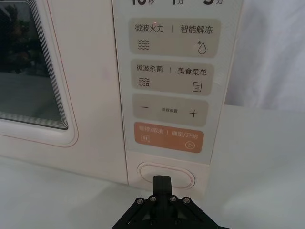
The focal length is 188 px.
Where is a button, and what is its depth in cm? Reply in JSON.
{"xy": [180, 178], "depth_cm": 18.0}
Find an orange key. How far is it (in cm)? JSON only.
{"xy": [164, 137], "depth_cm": 16.0}
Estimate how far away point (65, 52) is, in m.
0.147
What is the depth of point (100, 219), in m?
0.186
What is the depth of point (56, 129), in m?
0.199
